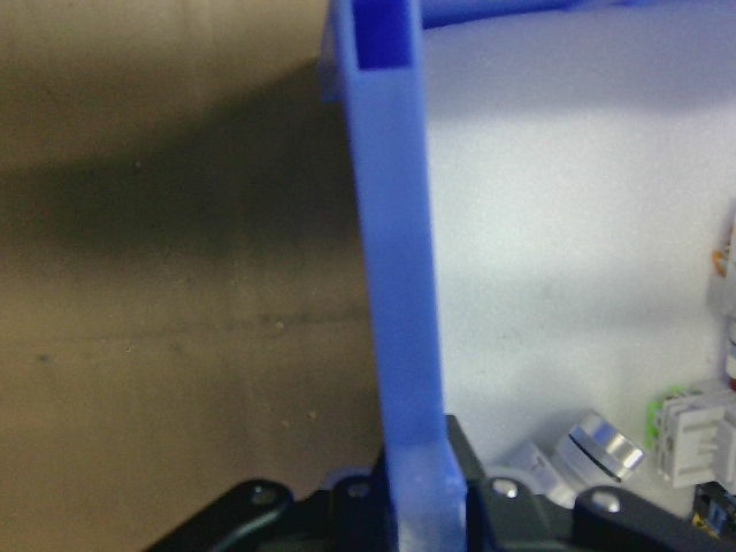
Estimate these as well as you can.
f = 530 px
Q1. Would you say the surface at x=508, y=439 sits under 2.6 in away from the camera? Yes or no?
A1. no

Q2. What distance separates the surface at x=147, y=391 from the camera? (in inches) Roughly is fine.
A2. 10 in

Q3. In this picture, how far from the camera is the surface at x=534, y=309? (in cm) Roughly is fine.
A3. 24 cm

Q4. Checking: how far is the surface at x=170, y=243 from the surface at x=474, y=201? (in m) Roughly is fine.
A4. 0.13 m

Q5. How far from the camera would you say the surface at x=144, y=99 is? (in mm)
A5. 209 mm

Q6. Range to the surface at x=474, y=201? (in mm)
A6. 223 mm

